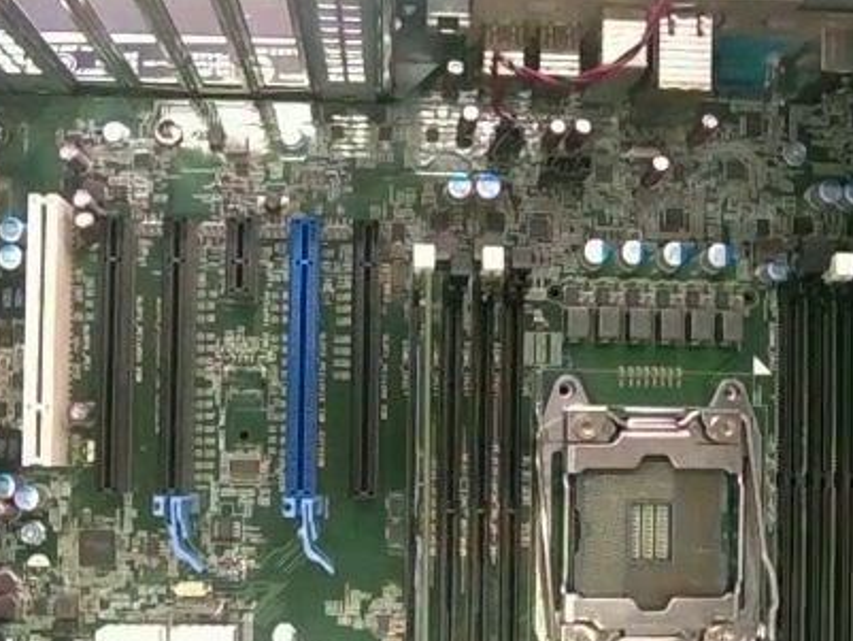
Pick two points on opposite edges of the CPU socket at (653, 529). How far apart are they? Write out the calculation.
True span ≈ 7.9 cm
Edges: (536, 531), (764, 528)
Apparent span = √((764 - 536)² + (531 - 528)²) = 228 px
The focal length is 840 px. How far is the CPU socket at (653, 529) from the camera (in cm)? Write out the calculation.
Distance = focal length × true span / apparent span = 840 × 7.9 / 228 = 29.1 cm
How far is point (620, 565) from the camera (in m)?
0.280
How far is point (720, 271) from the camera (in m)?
0.282
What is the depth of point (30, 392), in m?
0.262
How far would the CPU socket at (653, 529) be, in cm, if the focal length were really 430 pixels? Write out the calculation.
Distance = focal length × true span / apparent span = 430 × 7.9 / 228 = 14.9 cm
